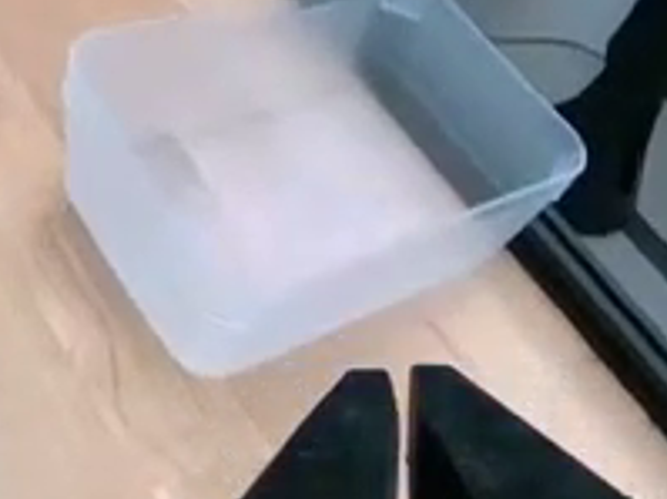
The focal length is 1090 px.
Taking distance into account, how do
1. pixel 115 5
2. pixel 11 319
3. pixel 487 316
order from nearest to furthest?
pixel 11 319 → pixel 487 316 → pixel 115 5

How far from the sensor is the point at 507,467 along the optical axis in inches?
3.20

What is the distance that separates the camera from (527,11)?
86.21 inches

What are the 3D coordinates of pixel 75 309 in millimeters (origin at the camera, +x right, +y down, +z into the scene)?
(-95, 22, 396)

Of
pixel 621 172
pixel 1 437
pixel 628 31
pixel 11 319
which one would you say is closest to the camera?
pixel 1 437

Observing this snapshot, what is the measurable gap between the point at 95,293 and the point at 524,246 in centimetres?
19.1

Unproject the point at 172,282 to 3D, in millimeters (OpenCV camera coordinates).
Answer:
(-57, 12, 378)

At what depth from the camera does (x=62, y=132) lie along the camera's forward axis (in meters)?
0.45

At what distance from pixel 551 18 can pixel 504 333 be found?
6.066 ft

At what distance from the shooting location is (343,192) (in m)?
0.47

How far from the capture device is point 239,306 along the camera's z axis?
35.7cm

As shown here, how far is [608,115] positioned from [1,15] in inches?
54.87

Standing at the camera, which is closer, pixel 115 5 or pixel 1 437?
pixel 1 437

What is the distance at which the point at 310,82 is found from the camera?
1.596 feet

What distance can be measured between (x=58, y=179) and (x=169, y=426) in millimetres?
117

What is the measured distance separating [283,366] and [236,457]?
0.144ft

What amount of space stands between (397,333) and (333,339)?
0.03m

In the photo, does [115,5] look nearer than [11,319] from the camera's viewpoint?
No

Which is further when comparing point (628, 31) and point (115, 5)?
point (628, 31)

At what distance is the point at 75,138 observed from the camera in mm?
399

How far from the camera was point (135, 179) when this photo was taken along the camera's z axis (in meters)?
0.37

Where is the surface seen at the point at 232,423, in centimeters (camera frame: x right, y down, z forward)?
(-3.6, 6.2, 38.9)

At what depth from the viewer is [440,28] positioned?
0.48 metres
